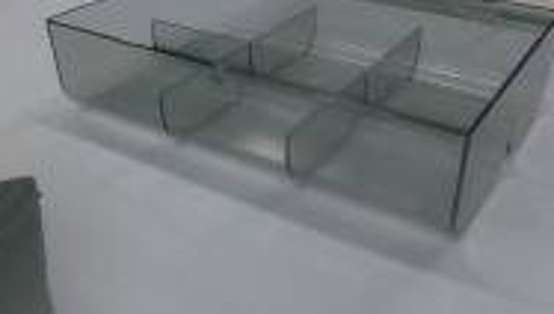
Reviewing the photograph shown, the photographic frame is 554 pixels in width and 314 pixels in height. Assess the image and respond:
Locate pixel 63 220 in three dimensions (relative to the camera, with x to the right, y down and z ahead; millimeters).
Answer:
(-74, 22, 225)

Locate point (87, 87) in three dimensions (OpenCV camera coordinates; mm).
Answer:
(-80, -29, 273)

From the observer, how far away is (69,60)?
269mm

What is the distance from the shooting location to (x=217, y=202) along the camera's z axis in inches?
9.15

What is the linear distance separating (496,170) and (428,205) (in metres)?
0.05

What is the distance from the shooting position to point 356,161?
0.686 ft

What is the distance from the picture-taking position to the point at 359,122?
198 mm

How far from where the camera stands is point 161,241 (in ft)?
0.70

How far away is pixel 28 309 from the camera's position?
0.09 m

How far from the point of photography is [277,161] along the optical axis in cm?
23.3

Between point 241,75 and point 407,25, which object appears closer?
point 241,75

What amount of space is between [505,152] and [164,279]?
13.4 centimetres

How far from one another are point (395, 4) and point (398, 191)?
136 mm

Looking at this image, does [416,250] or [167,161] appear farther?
[167,161]

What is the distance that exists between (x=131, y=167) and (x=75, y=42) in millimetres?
56

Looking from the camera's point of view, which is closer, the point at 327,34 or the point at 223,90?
the point at 223,90

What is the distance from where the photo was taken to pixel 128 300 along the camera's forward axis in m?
0.19
